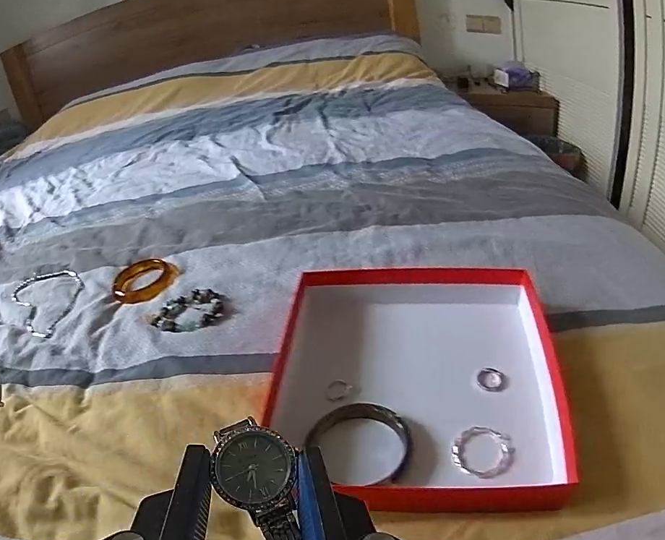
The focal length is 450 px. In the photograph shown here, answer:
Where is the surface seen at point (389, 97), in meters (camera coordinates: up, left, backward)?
(0.475, -0.170, -1.164)

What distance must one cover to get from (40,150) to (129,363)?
1.364 metres

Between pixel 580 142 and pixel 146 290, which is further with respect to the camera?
pixel 580 142

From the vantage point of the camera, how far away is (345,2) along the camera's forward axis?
1.640m

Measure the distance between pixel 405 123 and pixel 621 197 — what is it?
3.166 ft

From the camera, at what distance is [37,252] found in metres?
0.601

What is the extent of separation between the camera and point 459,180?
2.128 feet

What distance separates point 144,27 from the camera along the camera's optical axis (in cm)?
160.1

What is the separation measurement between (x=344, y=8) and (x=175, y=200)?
4.673 feet

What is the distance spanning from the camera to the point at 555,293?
15.81 inches

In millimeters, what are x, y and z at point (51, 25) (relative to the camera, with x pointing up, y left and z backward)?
(1203, 1189, -1530)

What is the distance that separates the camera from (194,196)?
69.5cm

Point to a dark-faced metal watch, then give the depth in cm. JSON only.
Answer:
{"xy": [254, 471], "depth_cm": 10.7}

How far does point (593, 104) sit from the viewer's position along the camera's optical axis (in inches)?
53.10

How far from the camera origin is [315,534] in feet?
0.243

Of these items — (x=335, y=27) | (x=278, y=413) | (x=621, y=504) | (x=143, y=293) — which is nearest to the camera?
(x=621, y=504)

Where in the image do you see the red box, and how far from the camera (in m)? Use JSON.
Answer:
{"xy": [424, 496], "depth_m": 0.228}

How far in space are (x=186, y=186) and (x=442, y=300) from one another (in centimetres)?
52.9

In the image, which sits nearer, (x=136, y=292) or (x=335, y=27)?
(x=136, y=292)
